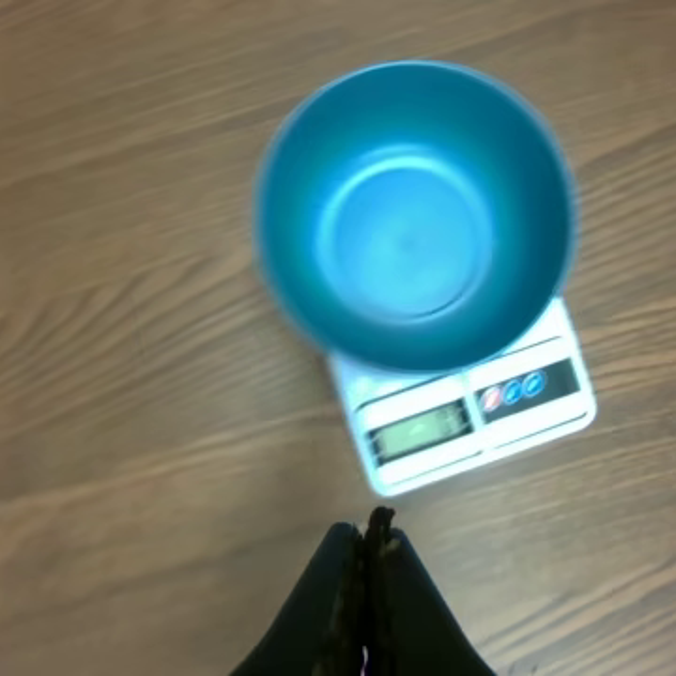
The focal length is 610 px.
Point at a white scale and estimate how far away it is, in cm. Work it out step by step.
Location: (436, 425)
Endpoints: (349, 430), (581, 358)
Span in the image = √((581 - 349)² + (430 - 358)²) = 243 px
Real span ≈ 15.6 cm
Depth = focal length · real span / span in the image = 610 · 15.6 / 243 = 39.2 cm
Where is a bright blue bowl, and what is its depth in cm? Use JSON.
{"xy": [415, 199], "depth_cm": 38.5}
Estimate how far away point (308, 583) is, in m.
0.071
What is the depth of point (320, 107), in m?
0.327
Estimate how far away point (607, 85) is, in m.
0.432
